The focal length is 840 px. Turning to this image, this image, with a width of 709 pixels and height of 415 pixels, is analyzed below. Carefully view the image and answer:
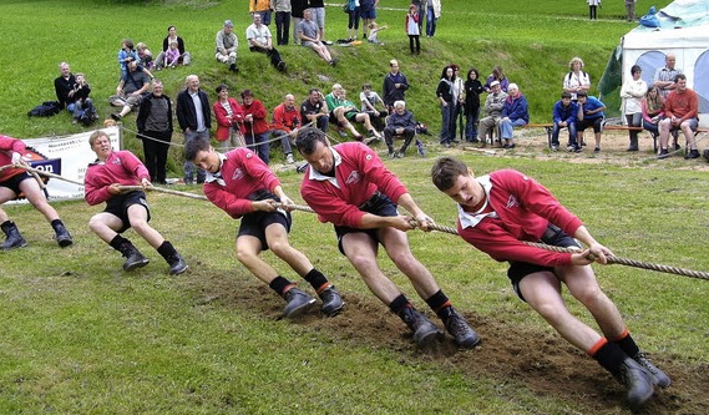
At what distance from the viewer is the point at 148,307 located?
8.08 meters

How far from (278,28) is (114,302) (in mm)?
15768

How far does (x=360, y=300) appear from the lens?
26.0ft

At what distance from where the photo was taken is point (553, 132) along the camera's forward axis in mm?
18322

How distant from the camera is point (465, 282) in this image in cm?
833

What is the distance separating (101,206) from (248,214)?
22.5 ft

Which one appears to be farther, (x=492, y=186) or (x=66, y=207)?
(x=66, y=207)

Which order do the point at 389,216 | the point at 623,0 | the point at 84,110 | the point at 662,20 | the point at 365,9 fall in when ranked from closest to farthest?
the point at 389,216
the point at 84,110
the point at 662,20
the point at 365,9
the point at 623,0

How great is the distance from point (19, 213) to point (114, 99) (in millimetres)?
5196

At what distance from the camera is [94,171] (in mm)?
9845

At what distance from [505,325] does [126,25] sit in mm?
30366

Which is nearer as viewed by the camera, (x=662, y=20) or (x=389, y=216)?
(x=389, y=216)

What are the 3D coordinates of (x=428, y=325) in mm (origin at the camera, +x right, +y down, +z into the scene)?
(580, 935, 6641)

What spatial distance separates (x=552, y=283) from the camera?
5803mm

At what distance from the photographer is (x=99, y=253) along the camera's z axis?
10.5 metres

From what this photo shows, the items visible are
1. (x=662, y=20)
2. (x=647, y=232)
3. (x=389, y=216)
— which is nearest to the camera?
(x=389, y=216)

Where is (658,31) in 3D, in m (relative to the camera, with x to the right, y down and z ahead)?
(7.57, -4.37, 21.00)

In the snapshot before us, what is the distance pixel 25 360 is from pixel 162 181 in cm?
959

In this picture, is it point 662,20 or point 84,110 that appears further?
point 662,20

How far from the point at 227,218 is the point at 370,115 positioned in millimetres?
8213

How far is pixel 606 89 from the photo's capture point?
23575 millimetres

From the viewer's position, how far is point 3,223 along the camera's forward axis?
36.5ft

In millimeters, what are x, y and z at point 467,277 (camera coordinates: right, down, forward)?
(1145, 705, 8500)
